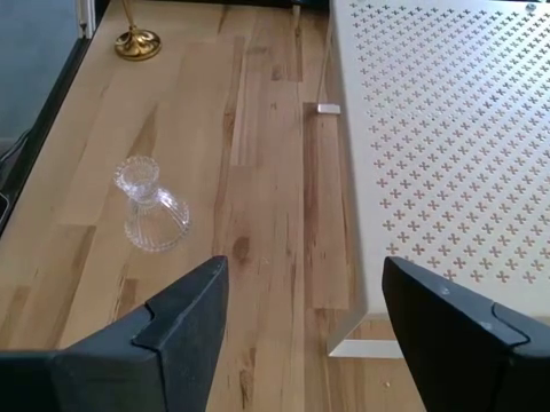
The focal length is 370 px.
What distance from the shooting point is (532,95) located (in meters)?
0.300

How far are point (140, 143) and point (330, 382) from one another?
342 millimetres

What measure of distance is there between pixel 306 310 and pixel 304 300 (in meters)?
0.010

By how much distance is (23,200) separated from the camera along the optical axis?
0.407 m

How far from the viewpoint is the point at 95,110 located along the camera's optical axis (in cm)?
48.1

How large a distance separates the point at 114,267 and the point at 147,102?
0.764 feet

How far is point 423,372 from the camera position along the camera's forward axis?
8.3cm

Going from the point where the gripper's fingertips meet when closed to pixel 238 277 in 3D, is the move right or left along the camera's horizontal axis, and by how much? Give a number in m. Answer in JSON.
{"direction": "left", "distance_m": 0.047}

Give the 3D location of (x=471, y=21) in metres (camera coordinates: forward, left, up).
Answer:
(0.350, -0.188, 0.177)

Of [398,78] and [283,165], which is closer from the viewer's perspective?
[398,78]

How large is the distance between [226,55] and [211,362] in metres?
0.532

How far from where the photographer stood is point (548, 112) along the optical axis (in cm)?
29.1

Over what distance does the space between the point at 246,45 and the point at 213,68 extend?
0.072 m

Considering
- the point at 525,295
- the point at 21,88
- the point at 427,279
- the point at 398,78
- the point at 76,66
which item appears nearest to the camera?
the point at 427,279

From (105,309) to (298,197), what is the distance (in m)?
0.228

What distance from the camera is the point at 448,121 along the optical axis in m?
0.281

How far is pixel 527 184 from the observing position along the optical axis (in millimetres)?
253

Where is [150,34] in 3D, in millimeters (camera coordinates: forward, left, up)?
(551, 186, 256)

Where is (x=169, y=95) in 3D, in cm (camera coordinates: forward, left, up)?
(50.1, 14.3, 15.0)

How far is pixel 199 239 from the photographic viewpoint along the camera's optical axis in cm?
39.2

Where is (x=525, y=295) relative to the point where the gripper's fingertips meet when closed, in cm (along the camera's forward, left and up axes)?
(10.1, -13.3, -3.4)

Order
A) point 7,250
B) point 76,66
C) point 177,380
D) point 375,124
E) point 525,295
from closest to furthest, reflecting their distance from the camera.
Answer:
point 177,380 < point 525,295 < point 375,124 < point 7,250 < point 76,66

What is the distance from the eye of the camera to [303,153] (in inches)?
17.98

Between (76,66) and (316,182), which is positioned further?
(76,66)

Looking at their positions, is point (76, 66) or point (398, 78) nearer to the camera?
point (398, 78)

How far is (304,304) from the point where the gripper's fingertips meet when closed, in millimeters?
263

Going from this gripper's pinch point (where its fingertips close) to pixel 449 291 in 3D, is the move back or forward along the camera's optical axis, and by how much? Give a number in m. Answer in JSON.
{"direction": "back", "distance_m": 0.029}
